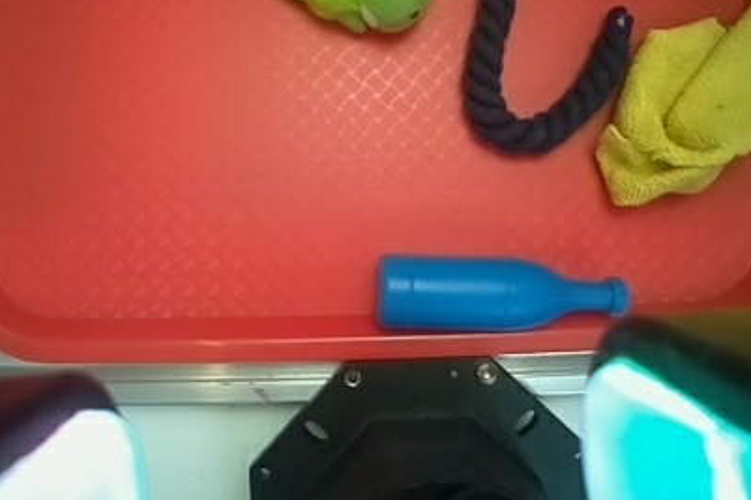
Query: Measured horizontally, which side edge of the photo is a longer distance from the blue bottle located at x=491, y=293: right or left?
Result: Left
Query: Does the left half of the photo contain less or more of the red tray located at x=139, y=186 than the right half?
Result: More
